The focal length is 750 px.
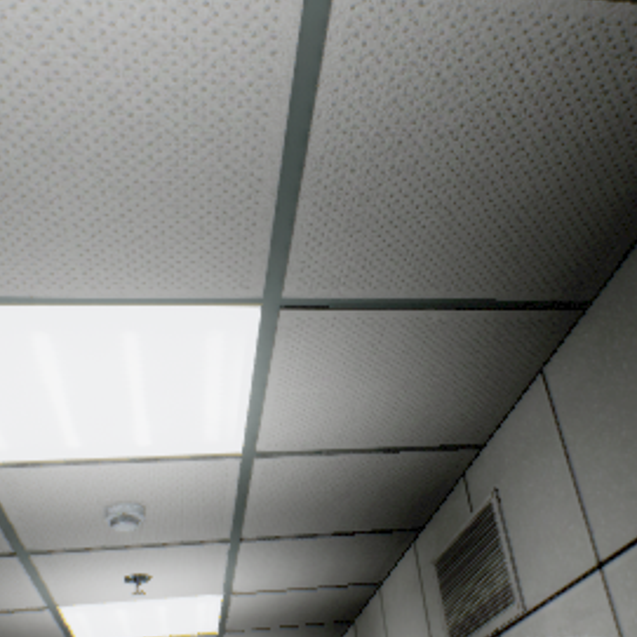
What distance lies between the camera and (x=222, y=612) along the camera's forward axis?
16.2 ft

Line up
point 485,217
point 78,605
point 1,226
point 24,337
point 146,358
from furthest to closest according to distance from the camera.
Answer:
point 78,605
point 146,358
point 24,337
point 485,217
point 1,226

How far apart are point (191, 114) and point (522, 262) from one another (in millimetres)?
1010

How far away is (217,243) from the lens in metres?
1.90

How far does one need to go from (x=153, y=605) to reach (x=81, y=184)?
3.56 meters

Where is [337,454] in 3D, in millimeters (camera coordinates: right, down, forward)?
(80, 560, 3015)

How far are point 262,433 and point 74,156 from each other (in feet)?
4.68

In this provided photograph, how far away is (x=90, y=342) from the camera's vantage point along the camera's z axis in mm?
2189

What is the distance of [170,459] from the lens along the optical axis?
291 cm

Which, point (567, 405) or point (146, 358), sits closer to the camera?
point (146, 358)

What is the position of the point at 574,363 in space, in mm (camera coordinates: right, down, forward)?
(837, 152, 2415)

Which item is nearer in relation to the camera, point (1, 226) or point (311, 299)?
point (1, 226)

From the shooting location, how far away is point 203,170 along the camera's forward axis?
1.69 meters

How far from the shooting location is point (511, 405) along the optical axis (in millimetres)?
2811

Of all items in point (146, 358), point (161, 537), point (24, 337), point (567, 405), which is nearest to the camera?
point (24, 337)

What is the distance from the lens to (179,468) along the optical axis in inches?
117

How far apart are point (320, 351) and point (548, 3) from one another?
1233 millimetres

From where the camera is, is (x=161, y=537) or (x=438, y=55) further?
(x=161, y=537)

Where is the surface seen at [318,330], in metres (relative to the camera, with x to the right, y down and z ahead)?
(0.00, 0.04, 2.26)

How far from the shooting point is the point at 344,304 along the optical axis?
2186mm

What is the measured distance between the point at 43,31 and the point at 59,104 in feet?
0.52

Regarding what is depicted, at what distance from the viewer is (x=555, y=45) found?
1.51m

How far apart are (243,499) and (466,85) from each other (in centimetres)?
228
